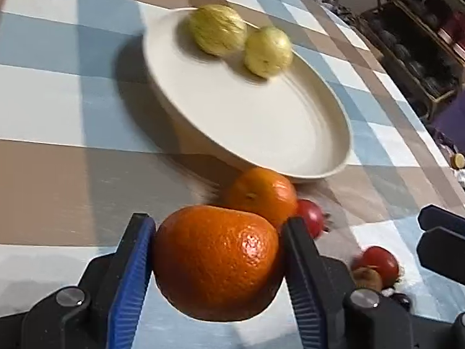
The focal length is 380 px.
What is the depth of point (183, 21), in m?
0.339
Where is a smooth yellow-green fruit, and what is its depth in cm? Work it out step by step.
Pixel: (218, 29)
Edge pixels: (193, 38), (242, 19)
Apparent size = √((242 - 193)² + (38 - 19)²) = 53 px
Real size ≈ 4.6 cm
Distance = focal length · real size / apparent size = 380 · 4.6 / 53 = 33.0 cm
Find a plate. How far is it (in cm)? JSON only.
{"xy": [287, 124], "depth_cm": 33.2}
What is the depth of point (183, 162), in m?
0.249
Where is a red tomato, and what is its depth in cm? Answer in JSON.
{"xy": [376, 258], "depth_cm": 24.1}
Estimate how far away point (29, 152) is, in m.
0.196
